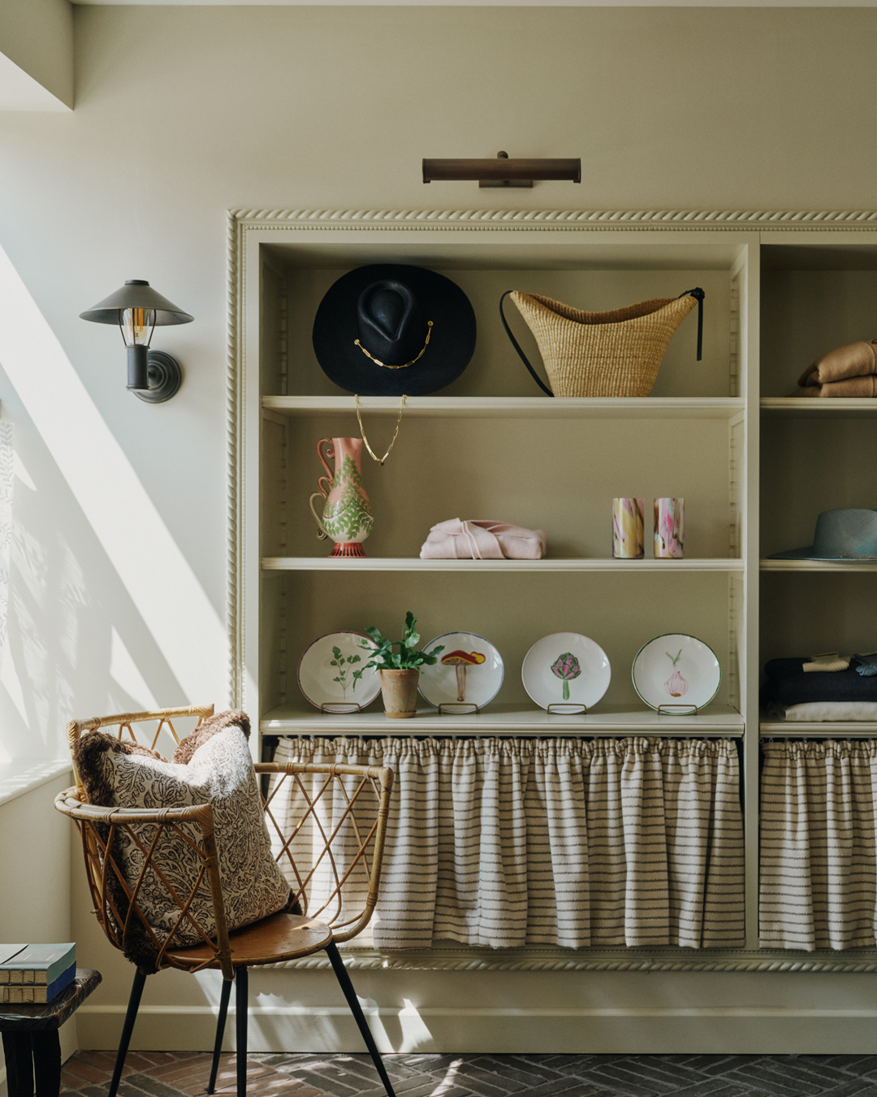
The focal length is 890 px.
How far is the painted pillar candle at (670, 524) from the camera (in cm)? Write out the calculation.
Opposite edges: (669, 497), (668, 558)
Real span: about 16.6 cm
Apparent span = sqrt((669 - 668)^2 + (558 - 497)^2) = 61 px
Depth = focal length * real span / apparent span = 890 * 16.6 / 61 = 242.2 cm
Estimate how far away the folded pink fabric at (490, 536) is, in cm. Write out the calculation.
Opposite edges: (426, 538), (546, 539)
Real span: about 33.1 cm
Apparent span = sqrt((546 - 426)^2 + (539 - 538)^2) = 120 px
Depth = focal length * real span / apparent span = 890 * 33.1 / 120 = 245.5 cm
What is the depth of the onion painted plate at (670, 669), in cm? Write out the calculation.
Opposite edges: (631, 673), (721, 673)
Real span: about 25.5 cm
Apparent span = 721 - 631 = 90 px
Depth = focal length * real span / apparent span = 890 * 25.5 / 90 = 252.2 cm
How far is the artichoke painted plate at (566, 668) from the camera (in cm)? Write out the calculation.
Opposite edges: (521, 673), (610, 673)
Real span: about 25.7 cm
Apparent span = 610 - 521 = 89 px
Depth = focal length * real span / apparent span = 890 * 25.7 / 89 = 257.0 cm
